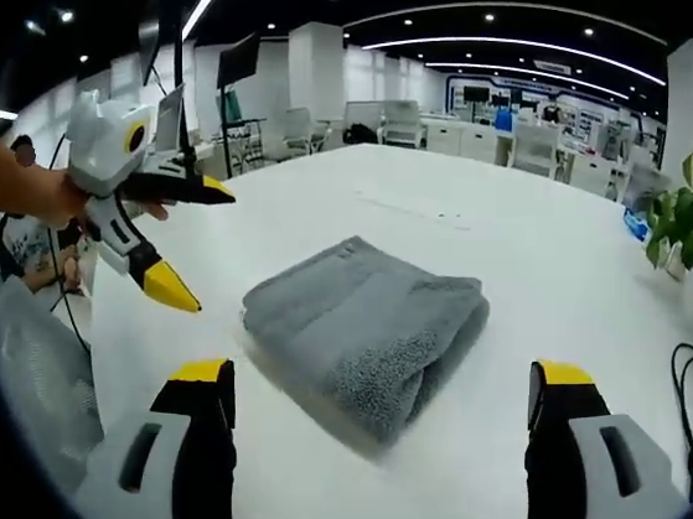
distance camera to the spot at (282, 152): 312.8 centimetres
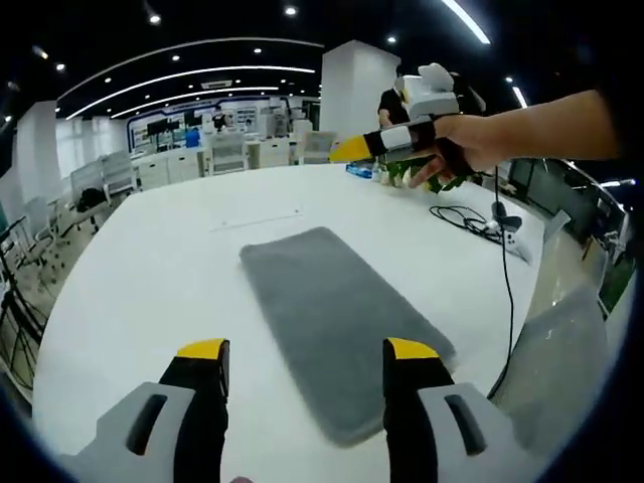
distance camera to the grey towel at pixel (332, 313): 29.9 centimetres
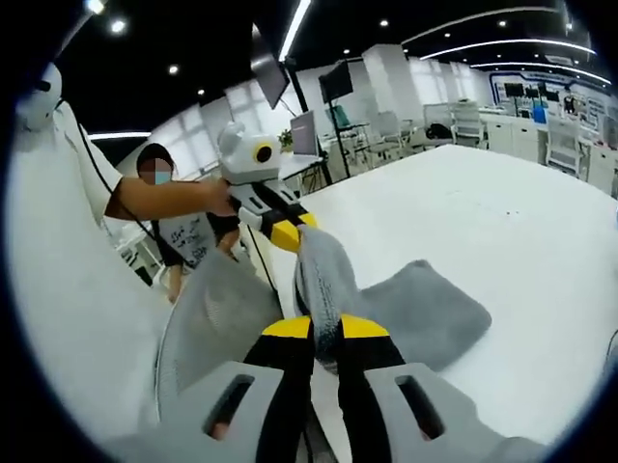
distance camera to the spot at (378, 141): 330.0 centimetres
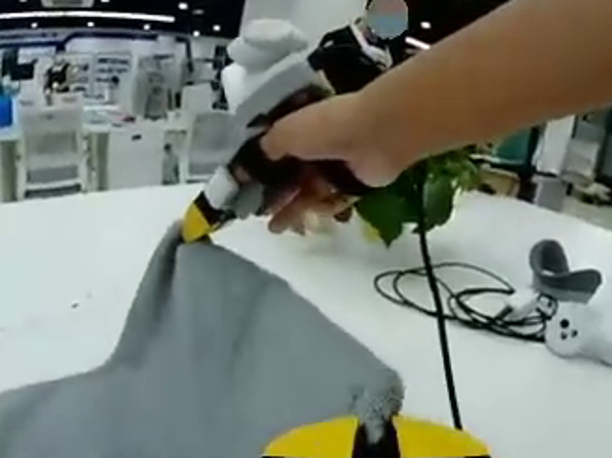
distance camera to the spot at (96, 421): 28.8 centimetres
